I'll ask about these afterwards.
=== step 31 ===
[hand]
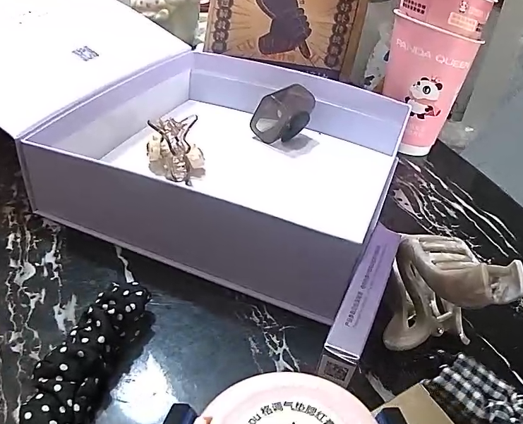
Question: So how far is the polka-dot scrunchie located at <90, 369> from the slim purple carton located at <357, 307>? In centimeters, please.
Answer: ~12.2 cm

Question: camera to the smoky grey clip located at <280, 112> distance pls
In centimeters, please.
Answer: ~36.1 cm

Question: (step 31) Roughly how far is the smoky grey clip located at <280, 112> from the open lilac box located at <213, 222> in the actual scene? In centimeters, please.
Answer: ~16.8 cm

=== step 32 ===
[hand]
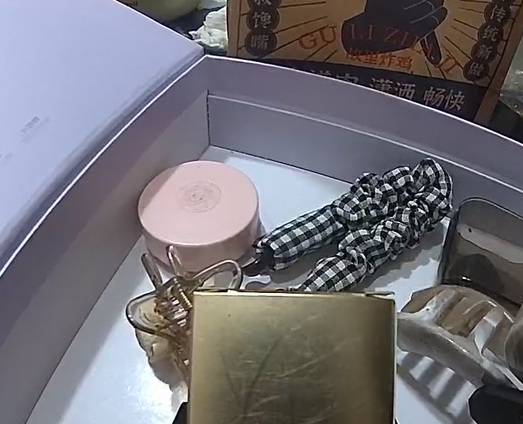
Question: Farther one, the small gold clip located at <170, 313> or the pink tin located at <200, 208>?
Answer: The pink tin

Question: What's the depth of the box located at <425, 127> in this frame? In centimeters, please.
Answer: ~18.4 cm

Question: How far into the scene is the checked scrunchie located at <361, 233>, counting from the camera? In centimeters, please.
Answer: ~16.9 cm

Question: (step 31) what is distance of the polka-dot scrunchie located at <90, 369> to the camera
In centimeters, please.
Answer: ~17.4 cm

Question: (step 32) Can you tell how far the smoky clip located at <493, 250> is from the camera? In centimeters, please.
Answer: ~15.1 cm

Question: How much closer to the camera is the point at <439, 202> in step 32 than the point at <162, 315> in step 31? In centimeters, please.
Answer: 5.1 cm

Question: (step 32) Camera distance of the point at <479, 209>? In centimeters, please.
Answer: ~16.5 cm

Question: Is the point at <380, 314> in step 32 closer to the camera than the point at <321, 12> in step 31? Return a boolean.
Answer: True

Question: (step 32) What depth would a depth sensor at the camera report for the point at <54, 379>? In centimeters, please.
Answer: ~14.4 cm

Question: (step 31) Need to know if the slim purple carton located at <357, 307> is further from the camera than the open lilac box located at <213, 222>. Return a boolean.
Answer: False

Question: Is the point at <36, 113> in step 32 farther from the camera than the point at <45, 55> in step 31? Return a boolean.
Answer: False

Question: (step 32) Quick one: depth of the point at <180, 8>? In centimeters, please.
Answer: ~36.1 cm

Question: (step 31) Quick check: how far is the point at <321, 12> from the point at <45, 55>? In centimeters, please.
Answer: ~25.9 cm

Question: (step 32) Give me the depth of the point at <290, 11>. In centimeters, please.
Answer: ~19.3 cm

